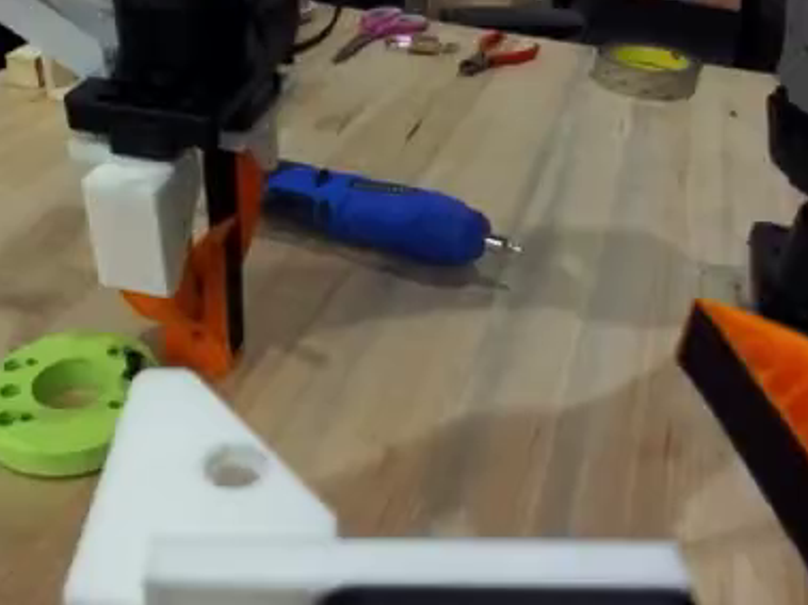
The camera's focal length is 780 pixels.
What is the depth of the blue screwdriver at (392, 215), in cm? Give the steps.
True size ≈ 4.3 cm
Edges: (384, 250), (400, 186)
Size in pixels = √((400 - 384)² + (250 - 186)²) = 66 px
Distance from the camera = focal length × true size / size in pixels = 780 × 4.3 / 66 = 50.8 cm
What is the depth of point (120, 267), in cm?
33.1
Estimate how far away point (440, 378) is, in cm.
42.2
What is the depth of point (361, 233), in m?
0.51
